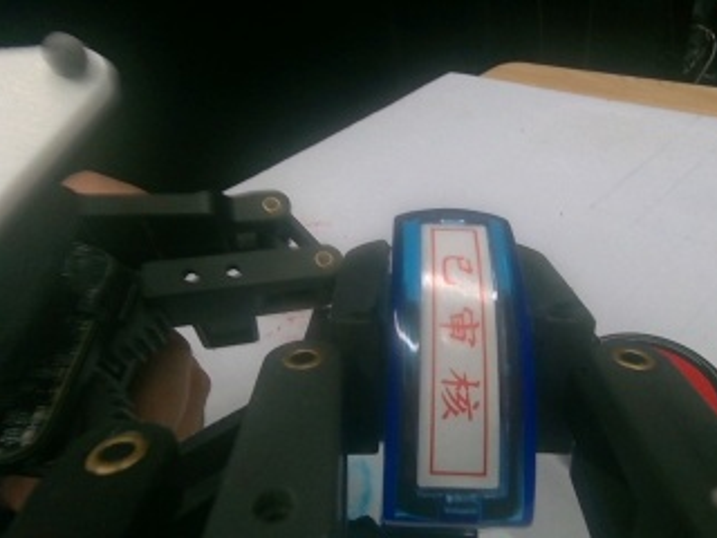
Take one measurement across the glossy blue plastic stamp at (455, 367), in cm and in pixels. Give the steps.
Actual span ~ 2.2 cm
Edge pixels: (390, 365), (532, 371)
Span in pixels = sqrt((532 - 390)**2 + (371 - 365)**2) = 142 px
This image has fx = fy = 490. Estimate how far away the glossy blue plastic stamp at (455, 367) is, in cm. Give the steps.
Distance = focal length * actual span / span in pixels = 490 * 2.2 / 142 = 7.6 cm
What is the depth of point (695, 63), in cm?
163.2
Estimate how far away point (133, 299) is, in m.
0.12
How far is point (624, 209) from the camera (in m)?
0.31
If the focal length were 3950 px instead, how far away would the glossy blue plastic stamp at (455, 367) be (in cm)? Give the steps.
Distance = focal length * actual span / span in pixels = 3950 * 2.2 / 142 = 61.2 cm
